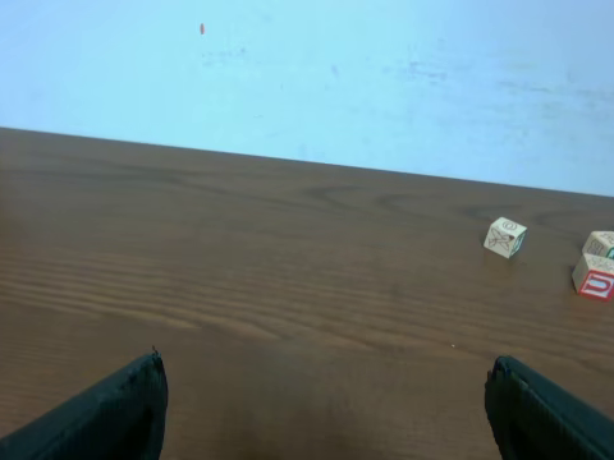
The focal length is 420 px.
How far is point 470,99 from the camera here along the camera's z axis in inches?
21.02

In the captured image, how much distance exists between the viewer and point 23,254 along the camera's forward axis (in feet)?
1.26

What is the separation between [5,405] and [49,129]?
1.635 feet

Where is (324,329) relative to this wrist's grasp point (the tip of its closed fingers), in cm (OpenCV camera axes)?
(1.0, 4.5, 23.5)

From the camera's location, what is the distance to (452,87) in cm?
52.9

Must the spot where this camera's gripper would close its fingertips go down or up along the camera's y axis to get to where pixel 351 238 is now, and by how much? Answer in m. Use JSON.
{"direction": "up", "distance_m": 0.025}

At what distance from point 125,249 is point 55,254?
0.196 feet

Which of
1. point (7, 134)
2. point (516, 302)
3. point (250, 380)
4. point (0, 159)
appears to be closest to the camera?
point (250, 380)

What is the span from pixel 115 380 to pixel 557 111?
609 mm

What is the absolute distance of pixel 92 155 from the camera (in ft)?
1.89

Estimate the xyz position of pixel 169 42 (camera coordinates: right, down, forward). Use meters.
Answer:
(-0.178, -0.244, 0.547)

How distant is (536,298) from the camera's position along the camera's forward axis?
0.38 m

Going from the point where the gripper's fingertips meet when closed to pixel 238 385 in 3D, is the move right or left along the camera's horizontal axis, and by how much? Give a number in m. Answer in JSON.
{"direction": "left", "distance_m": 0.050}

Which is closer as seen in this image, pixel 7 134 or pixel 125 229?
pixel 125 229

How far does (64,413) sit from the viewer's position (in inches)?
2.64

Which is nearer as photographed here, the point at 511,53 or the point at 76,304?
the point at 76,304

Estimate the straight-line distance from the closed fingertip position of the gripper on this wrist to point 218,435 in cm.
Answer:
18.8

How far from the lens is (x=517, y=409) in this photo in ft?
0.26

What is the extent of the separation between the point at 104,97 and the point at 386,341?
0.52 m

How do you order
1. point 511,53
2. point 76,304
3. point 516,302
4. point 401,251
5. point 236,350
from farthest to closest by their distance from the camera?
point 511,53 > point 401,251 > point 516,302 > point 76,304 > point 236,350

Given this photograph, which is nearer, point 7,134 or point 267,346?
point 267,346

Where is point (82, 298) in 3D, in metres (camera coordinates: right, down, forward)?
(-0.181, 0.055, 0.343)

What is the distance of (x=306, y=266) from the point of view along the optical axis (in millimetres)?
398

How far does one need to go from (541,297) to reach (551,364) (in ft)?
0.28

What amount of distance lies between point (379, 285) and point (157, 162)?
359 millimetres

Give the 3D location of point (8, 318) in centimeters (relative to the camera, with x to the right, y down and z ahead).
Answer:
(-22.3, 6.7, 32.0)

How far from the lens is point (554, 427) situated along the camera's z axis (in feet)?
0.22
